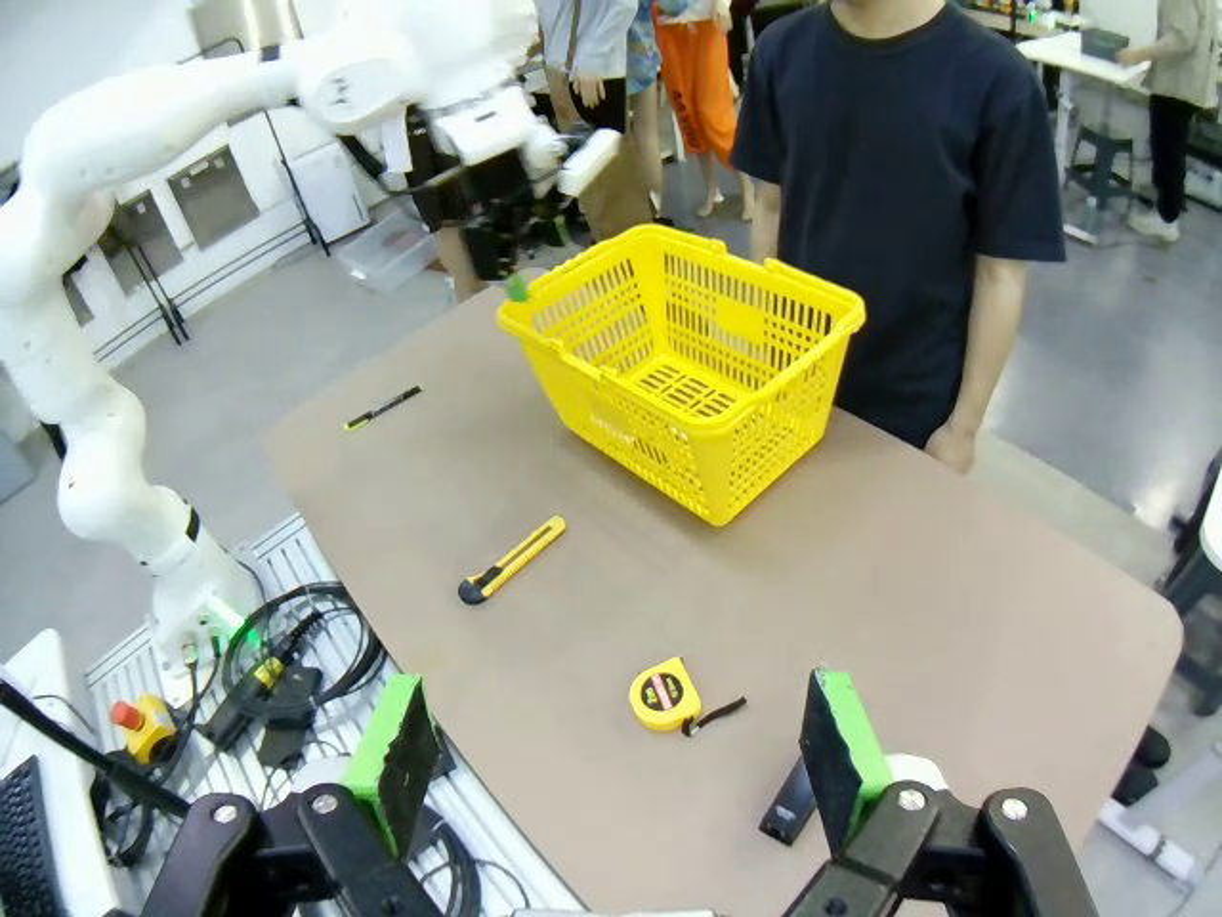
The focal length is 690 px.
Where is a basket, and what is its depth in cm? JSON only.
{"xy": [690, 358], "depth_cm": 93.0}
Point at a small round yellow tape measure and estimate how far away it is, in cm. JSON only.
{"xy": [663, 698], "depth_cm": 60.1}
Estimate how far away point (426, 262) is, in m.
3.37
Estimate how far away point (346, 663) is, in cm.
88.1
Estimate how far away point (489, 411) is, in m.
0.97
